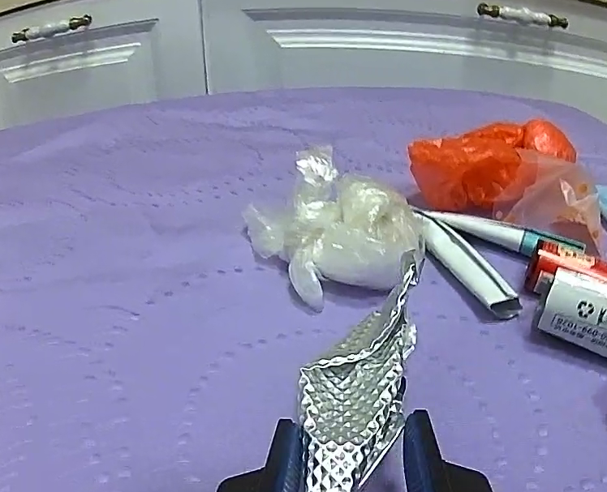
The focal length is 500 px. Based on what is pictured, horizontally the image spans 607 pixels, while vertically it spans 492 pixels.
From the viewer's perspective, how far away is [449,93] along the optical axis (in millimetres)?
437

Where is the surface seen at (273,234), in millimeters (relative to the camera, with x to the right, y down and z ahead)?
(-13, -5, 220)

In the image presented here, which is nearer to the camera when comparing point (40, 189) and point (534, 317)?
point (534, 317)

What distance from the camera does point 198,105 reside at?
0.420 m

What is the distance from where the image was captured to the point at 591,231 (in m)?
0.216

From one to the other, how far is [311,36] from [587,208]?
457mm

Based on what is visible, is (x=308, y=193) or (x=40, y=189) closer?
(x=308, y=193)

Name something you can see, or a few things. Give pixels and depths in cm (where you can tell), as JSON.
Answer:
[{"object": "orange plastic bag", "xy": [495, 164], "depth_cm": 22.9}, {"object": "crumpled silver foil wrapper", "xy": [357, 407], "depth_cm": 11.7}, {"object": "clear plastic wad", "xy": [337, 237]}, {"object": "purple tablecloth", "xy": [20, 334], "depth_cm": 19.1}]

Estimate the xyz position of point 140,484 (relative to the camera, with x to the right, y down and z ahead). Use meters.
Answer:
(-0.052, 0.071, 0.134)

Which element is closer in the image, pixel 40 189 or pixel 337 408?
pixel 337 408

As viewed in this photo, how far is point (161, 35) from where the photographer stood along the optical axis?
0.573 m

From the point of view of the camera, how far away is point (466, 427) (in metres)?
0.149

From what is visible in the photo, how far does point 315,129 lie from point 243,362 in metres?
0.227

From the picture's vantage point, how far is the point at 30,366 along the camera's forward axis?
0.175 metres

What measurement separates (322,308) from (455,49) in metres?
0.502

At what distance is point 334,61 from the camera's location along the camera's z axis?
0.597 meters

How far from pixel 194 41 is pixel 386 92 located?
285 mm

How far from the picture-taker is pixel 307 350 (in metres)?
0.180
